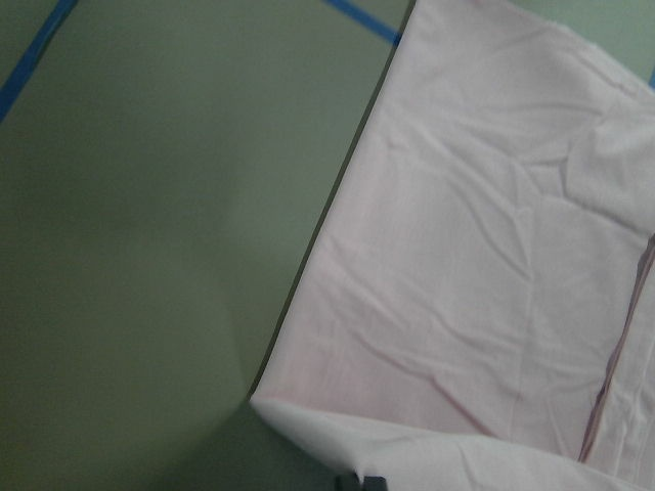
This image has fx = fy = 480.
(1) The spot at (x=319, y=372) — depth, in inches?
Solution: Looks like 12.3 in.
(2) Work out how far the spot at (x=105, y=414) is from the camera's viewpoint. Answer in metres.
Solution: The camera is 0.282 m from the spot at (x=105, y=414).
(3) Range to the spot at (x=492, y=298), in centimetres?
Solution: Close to 34.1 cm.
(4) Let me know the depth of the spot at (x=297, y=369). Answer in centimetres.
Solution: That's 30.8 cm.
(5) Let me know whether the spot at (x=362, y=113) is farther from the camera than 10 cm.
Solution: Yes.
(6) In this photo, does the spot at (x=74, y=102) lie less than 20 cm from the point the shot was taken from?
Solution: No.
